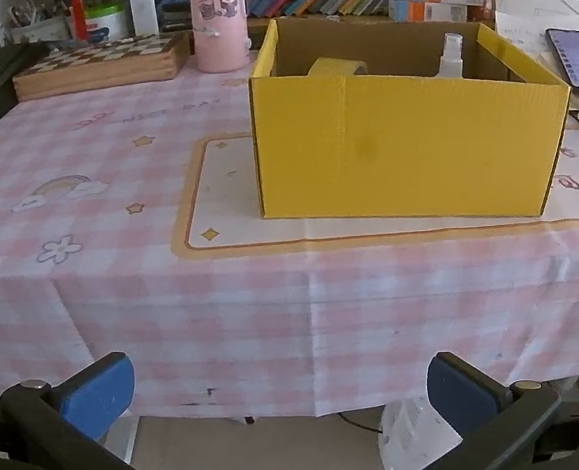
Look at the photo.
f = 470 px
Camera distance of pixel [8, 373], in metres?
0.415
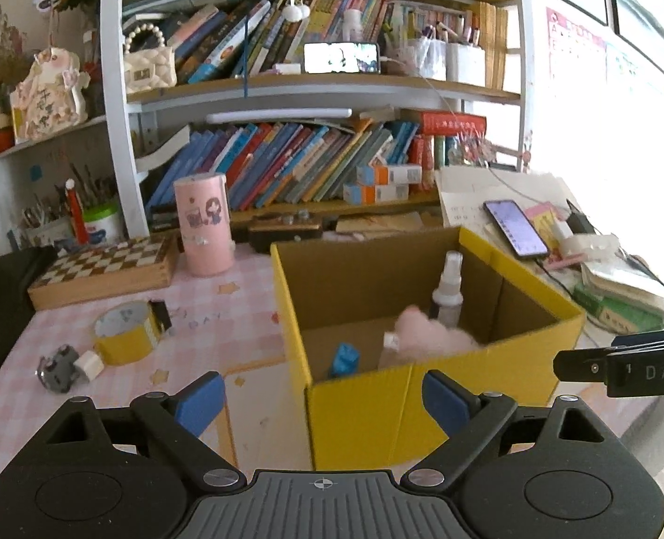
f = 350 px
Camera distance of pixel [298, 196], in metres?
0.785
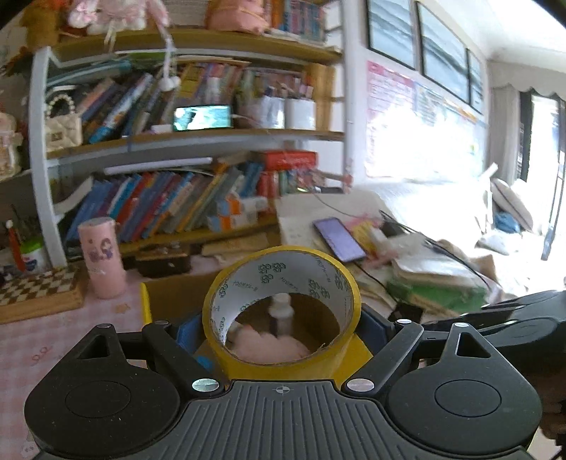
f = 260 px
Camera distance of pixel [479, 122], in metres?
2.173
